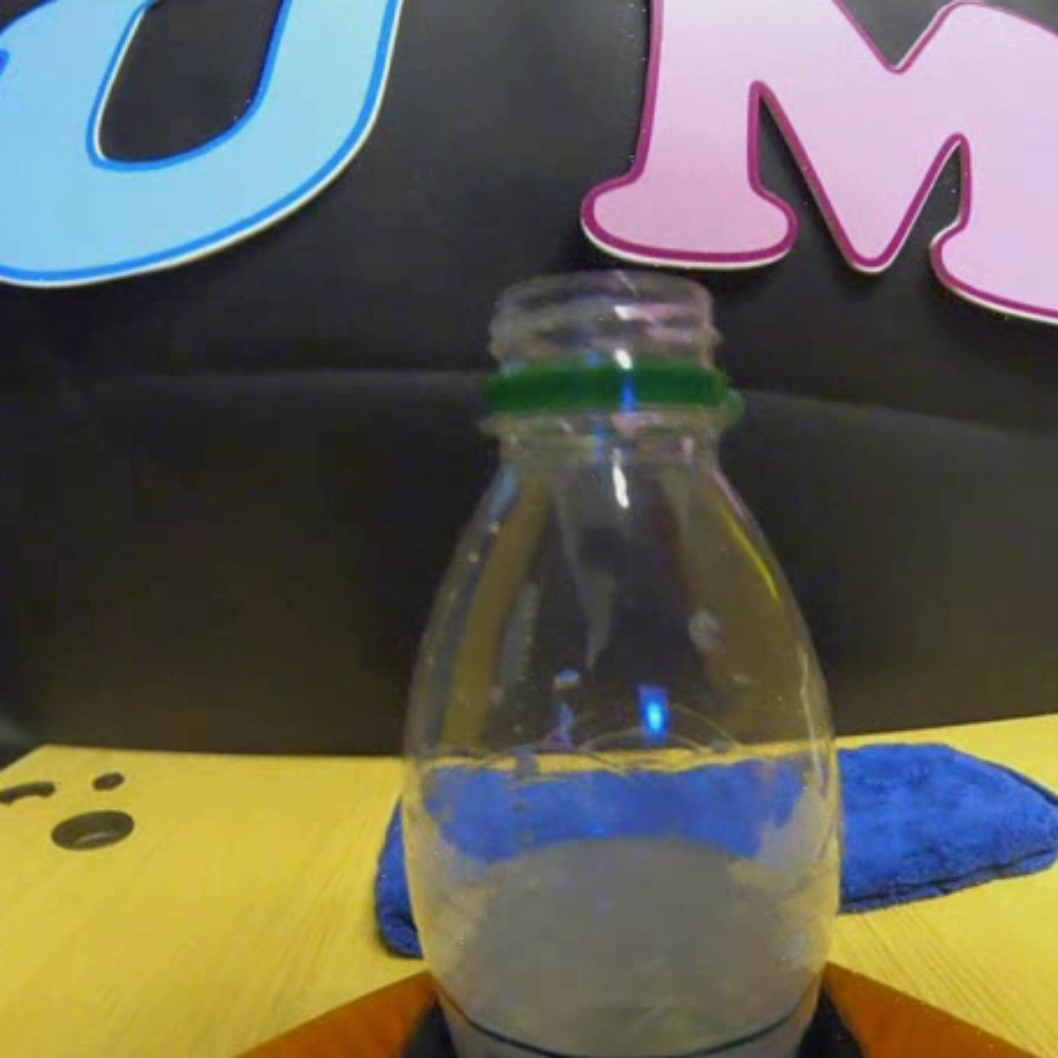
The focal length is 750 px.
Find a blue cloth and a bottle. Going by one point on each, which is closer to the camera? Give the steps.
Blue cloth: pixel (959, 822), depth: about 35.1 cm
Bottle: pixel (620, 799), depth: about 7.8 cm
Comparison: 7.8 < 35.1
Answer: bottle
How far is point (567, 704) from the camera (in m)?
0.078
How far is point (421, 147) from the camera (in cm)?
30.3
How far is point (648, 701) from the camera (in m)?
0.078
